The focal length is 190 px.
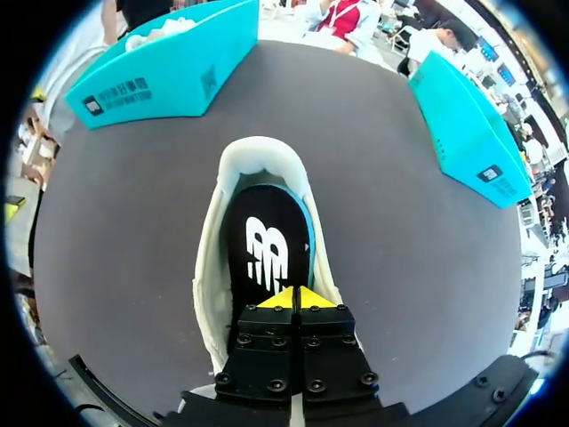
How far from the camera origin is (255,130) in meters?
0.22

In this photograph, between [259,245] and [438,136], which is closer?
[259,245]

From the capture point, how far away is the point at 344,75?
29.3 cm

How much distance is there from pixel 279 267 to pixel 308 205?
0.136 feet

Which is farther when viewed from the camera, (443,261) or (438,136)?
(438,136)

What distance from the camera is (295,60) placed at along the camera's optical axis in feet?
0.94

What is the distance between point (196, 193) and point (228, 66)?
23.3cm

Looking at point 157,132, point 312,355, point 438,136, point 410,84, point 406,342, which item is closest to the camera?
point 312,355

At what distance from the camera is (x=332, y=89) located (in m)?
0.27

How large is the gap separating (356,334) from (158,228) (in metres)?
0.26

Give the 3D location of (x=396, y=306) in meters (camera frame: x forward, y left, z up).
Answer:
(0.191, -0.124, -0.109)

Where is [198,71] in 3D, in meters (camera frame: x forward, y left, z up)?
(0.154, 0.123, 0.183)

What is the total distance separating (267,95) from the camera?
0.24m

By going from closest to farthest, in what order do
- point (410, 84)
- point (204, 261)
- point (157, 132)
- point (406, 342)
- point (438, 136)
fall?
point (204, 261) → point (406, 342) → point (157, 132) → point (438, 136) → point (410, 84)

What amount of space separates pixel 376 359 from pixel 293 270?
18.7 centimetres

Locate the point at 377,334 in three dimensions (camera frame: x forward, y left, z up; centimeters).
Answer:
(17.9, -9.6, -13.8)

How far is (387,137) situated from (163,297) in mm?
380

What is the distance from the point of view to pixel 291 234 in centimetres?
10.5

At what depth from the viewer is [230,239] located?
11.2 centimetres

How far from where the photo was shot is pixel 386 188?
0.23m

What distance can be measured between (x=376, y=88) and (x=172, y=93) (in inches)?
14.75

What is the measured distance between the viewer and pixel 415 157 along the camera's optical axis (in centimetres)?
25.8

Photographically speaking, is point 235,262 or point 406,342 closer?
point 235,262
